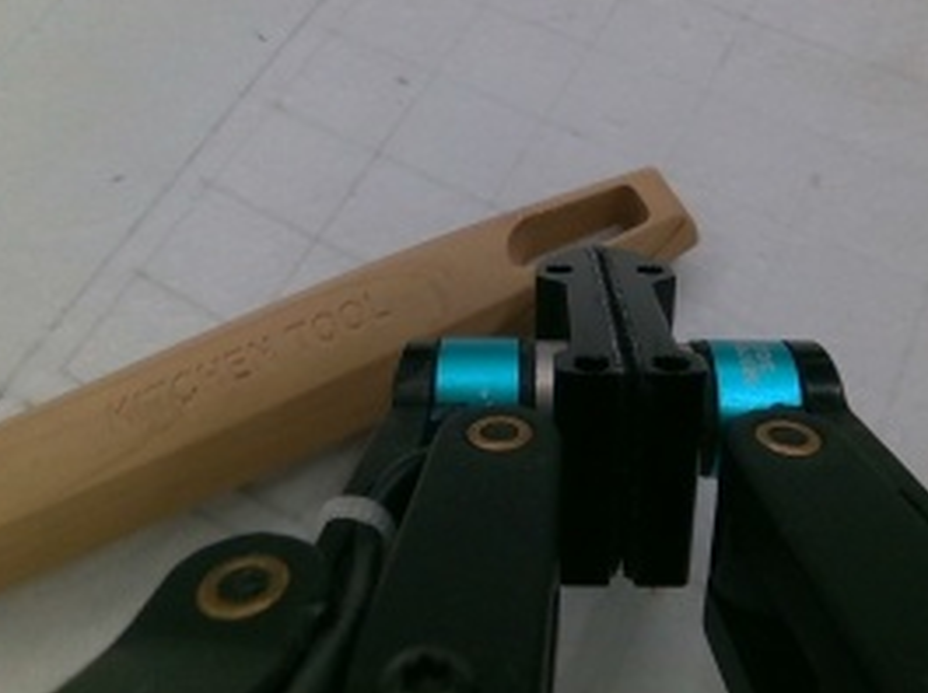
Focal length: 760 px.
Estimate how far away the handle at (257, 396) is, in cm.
10.4
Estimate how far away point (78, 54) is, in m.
0.149
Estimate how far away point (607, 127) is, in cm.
13.8
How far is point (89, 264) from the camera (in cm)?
12.9
